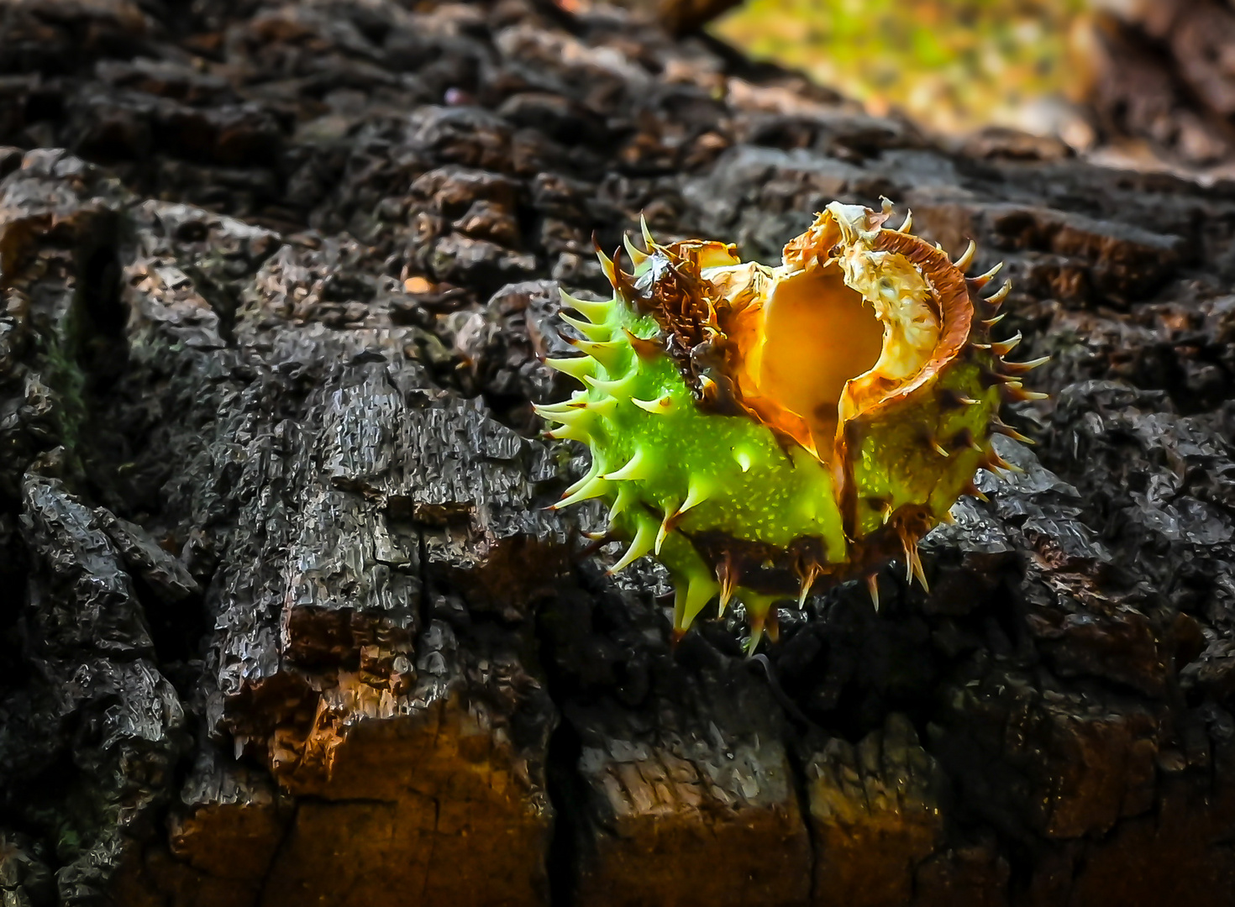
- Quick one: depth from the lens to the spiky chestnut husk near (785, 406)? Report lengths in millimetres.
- That's 201 mm.
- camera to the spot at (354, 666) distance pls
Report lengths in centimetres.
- The depth is 19.0 cm.
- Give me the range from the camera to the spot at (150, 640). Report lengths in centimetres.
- The spot at (150, 640) sits about 19.7 cm away.
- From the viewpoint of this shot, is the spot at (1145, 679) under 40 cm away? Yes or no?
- Yes
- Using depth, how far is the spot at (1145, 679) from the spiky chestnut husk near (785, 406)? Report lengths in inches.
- Around 2.3 in, point to point.
